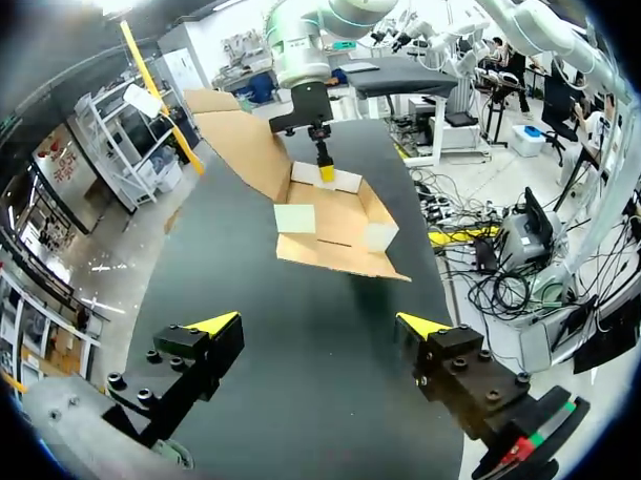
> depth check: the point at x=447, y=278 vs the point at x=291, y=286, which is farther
The point at x=447, y=278 lies farther out.
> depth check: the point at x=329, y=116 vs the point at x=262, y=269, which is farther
The point at x=262, y=269 lies farther out.
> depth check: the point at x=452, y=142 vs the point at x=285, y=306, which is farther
The point at x=452, y=142 lies farther out.
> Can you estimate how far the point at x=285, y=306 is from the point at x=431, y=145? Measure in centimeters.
184.9 cm or so.
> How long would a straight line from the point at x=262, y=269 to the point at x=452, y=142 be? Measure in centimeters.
Approximately 182.6 cm.
